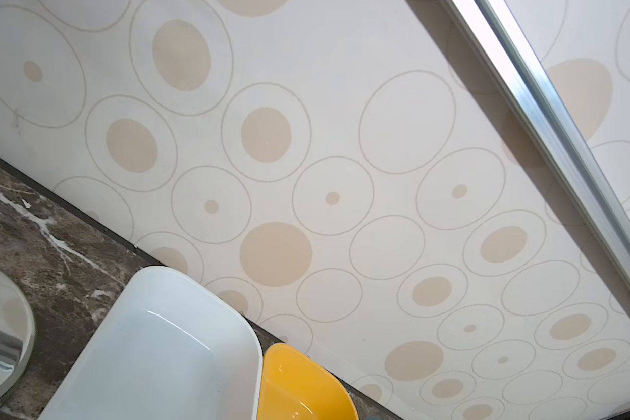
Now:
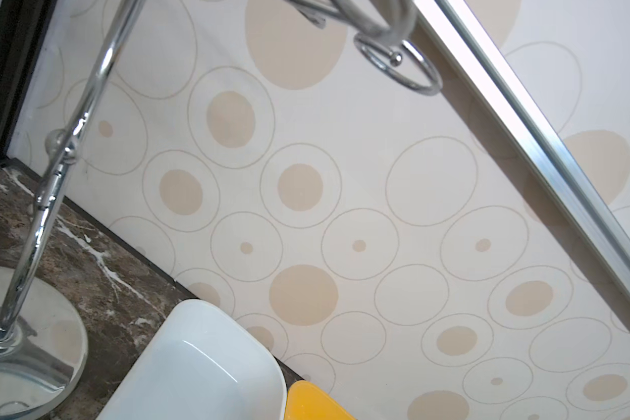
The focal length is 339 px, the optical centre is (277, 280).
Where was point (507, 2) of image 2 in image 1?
out of view
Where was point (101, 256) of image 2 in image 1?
[45, 224]
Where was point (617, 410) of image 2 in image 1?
[579, 347]
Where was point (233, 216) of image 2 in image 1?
[194, 171]
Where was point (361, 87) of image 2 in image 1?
[328, 12]
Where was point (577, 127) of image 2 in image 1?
[560, 56]
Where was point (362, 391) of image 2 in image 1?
[339, 347]
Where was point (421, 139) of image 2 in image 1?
[396, 74]
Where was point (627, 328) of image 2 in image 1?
[595, 268]
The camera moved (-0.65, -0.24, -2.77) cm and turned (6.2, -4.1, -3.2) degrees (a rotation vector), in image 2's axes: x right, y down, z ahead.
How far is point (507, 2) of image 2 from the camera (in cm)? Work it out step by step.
In image 1: out of view, so can't triangulate
Depth ≈ 31.9 cm
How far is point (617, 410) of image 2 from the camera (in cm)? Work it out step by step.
In image 1: (579, 347)
Lens distortion: small, but non-square pixels can throw off triangulation
Depth ≈ 55.5 cm
